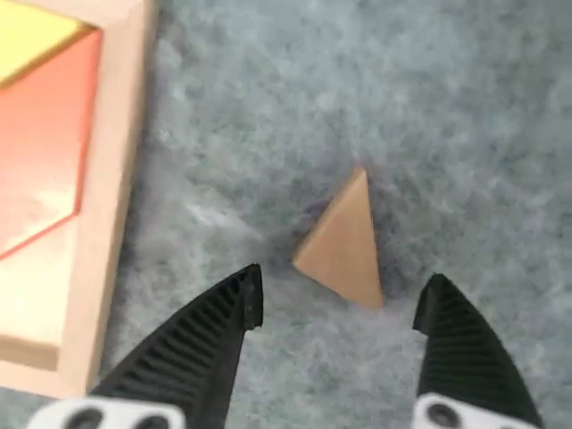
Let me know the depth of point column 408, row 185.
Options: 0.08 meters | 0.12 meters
0.12 meters
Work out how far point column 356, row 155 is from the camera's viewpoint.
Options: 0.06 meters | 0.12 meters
0.12 meters
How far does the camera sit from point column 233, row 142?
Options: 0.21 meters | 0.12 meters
0.12 meters
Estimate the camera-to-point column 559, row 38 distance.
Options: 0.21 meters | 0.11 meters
0.11 meters
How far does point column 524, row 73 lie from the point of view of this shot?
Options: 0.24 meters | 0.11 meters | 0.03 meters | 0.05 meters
0.11 meters
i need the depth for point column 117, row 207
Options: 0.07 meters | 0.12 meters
0.12 meters
